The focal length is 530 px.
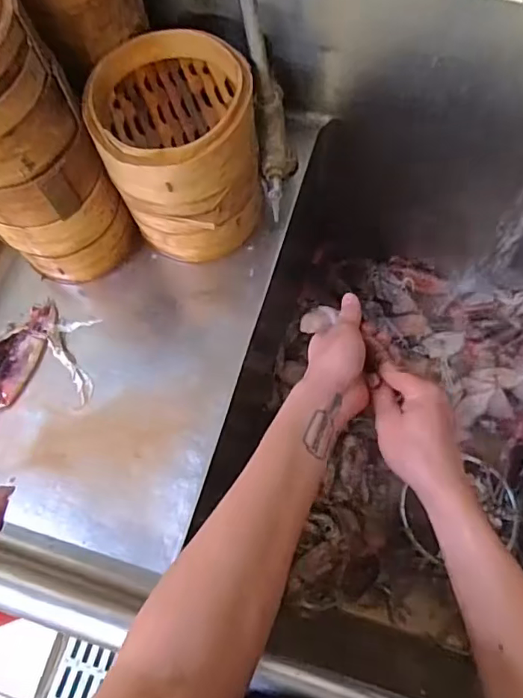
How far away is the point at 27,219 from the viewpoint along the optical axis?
20.76 inches

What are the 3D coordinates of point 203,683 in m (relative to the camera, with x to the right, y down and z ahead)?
(-0.033, 0.193, 0.304)

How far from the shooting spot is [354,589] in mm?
809

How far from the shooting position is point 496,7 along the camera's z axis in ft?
1.76

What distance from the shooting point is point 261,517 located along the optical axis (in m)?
0.38

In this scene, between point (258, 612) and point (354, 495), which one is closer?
point (258, 612)

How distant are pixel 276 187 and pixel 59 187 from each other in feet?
0.76

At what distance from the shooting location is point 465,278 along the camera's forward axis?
3.112ft

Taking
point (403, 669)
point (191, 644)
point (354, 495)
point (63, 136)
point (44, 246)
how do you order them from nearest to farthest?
point (191, 644)
point (63, 136)
point (44, 246)
point (403, 669)
point (354, 495)

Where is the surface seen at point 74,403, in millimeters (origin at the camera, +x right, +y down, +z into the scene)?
(-213, 62, 600)

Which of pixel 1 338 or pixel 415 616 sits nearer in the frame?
pixel 1 338

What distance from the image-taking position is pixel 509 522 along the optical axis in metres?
0.79

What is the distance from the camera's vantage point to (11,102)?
0.42 meters

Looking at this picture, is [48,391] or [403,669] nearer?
[48,391]

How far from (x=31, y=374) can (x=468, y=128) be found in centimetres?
62.3

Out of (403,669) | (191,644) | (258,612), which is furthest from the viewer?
(403,669)

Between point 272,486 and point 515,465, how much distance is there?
1.976 ft

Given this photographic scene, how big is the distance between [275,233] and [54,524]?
413mm

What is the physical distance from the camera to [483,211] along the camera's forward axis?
97.7 centimetres

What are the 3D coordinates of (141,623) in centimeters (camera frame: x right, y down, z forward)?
(-7.2, 16.5, 31.8)

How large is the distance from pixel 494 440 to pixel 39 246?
73.2cm

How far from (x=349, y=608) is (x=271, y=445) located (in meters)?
0.51

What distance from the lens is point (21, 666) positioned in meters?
1.34
